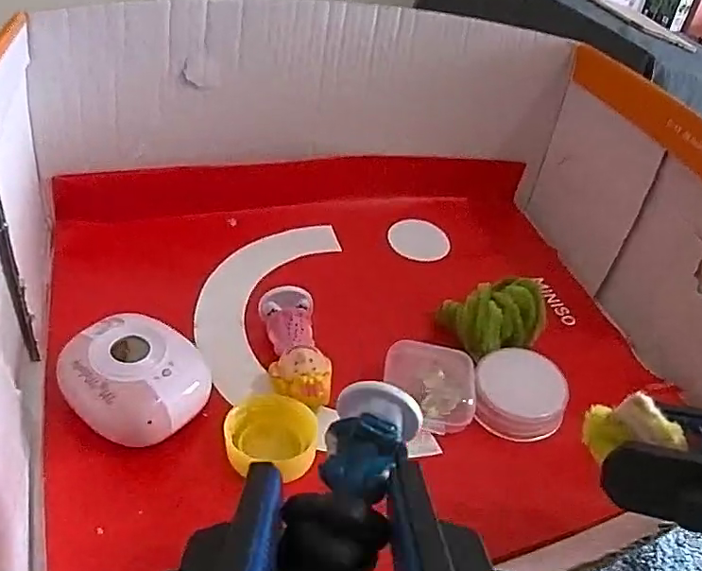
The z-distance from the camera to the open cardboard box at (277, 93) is 26 cm.
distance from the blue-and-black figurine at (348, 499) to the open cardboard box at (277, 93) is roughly 20 cm
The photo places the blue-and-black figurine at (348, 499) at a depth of 11 cm.
